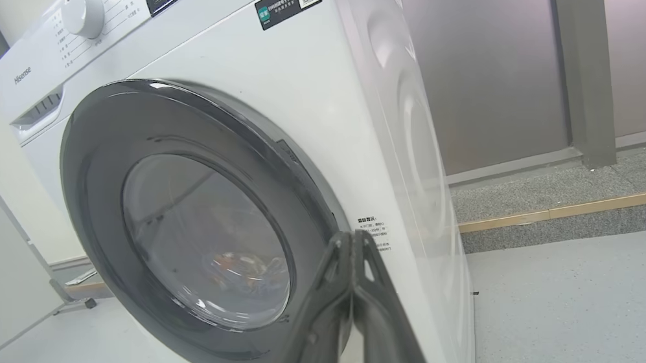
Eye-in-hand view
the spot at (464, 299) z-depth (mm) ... 635
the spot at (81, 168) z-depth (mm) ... 488
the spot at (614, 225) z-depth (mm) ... 818
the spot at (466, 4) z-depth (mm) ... 1067
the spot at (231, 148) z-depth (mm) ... 366
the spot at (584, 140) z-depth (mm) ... 988
